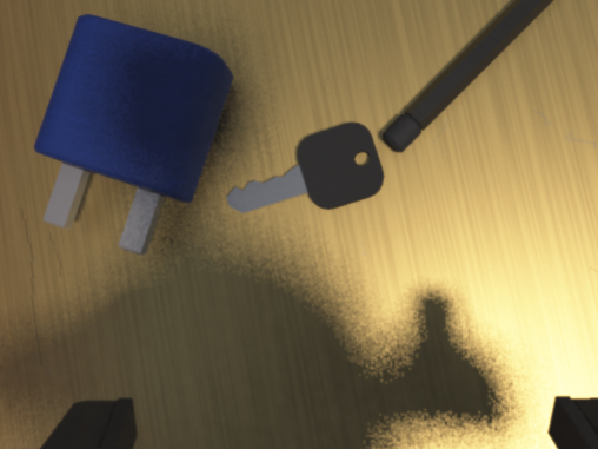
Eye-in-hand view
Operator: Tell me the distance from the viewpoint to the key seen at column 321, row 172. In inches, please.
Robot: 6.3 inches
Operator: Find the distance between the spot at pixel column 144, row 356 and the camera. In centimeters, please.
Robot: 16.4 centimeters
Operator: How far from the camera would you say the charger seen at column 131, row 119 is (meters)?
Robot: 0.144 meters
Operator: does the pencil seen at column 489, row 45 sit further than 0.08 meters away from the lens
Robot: yes
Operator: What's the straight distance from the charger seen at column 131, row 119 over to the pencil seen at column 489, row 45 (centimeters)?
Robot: 9.1 centimeters
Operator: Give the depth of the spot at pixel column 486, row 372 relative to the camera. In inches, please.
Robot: 6.1 inches
